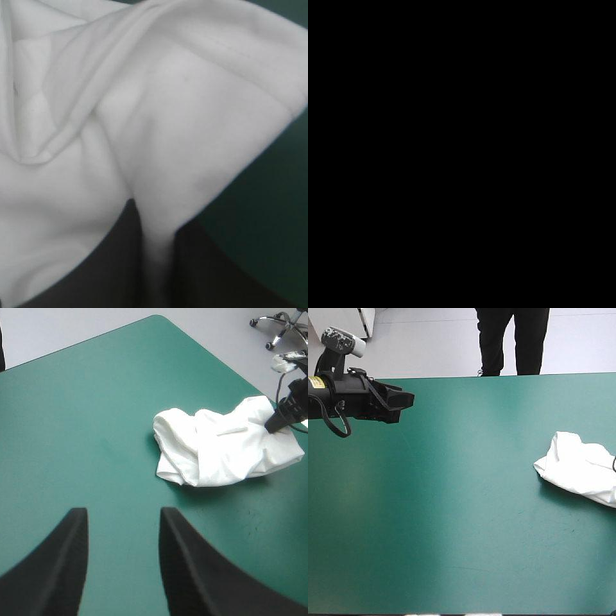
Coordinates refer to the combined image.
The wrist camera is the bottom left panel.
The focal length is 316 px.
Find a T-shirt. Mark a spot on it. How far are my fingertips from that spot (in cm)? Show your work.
Where the fingertips would meet: at (127, 529), depth ≈ 12.0 cm
T-shirt: at (222, 450), depth ≈ 56.0 cm
Ahead = object depth − fingertip depth = 56.0 − 12.0 = 44.0 cm
Right of the fingertips ≈ 17.3 cm
Down from the fingertips ≈ -2.5 cm
Distance = √(ahead² + right² + down²) = √(44.0² + 17.3² + (-2.5)²) = 47.3 cm
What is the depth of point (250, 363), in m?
2.16
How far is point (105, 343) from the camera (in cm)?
77.8
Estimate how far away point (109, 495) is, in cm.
55.0
